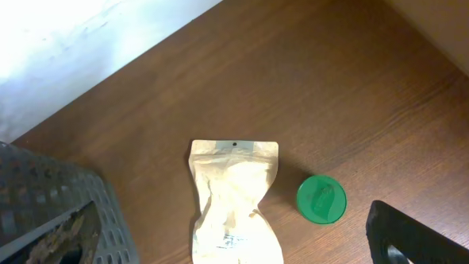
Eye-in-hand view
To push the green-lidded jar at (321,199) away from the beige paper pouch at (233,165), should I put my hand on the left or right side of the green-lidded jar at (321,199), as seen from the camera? left
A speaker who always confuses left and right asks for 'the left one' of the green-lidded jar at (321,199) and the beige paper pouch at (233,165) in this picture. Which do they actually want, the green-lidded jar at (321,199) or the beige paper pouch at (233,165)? the green-lidded jar
